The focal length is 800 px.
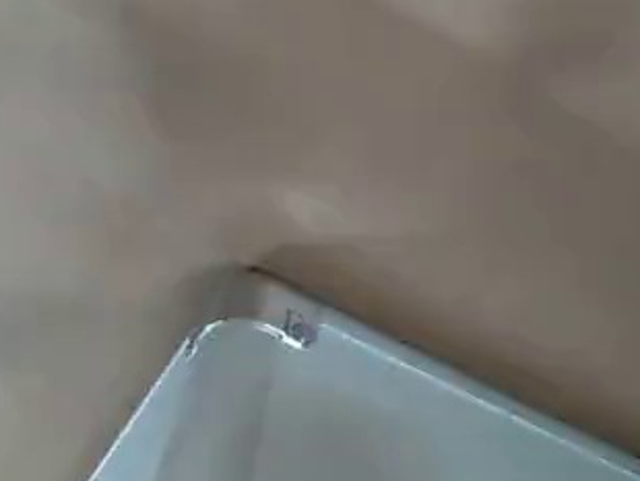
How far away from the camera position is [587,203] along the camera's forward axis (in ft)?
0.585

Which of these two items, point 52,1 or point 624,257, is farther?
point 624,257

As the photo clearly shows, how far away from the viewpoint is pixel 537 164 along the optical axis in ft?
0.570

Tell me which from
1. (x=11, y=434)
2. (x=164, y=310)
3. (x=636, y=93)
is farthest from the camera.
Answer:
(x=11, y=434)

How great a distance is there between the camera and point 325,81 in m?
0.166

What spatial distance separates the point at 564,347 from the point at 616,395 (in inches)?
0.93

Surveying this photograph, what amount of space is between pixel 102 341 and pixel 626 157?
0.144 meters

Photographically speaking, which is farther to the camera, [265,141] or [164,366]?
[164,366]

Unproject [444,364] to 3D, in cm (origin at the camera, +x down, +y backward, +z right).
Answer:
(3.2, -20.6, 3.2)

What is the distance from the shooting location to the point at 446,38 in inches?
6.22

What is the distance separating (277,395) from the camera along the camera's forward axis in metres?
0.168

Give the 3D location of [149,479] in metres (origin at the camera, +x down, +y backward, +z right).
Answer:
(0.046, -0.153, -0.033)

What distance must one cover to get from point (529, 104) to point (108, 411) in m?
0.156

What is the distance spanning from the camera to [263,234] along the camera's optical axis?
0.634 ft

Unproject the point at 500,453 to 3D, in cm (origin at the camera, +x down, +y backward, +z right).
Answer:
(5.2, -19.3, 4.4)

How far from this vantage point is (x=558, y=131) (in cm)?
16.8

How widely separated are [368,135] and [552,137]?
38 mm

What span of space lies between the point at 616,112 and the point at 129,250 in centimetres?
11.8

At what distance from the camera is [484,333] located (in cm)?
20.6

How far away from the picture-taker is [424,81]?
164 mm

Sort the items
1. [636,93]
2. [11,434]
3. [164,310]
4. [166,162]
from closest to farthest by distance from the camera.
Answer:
[636,93] → [166,162] → [164,310] → [11,434]

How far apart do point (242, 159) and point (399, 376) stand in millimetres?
64

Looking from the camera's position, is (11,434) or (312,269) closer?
(312,269)
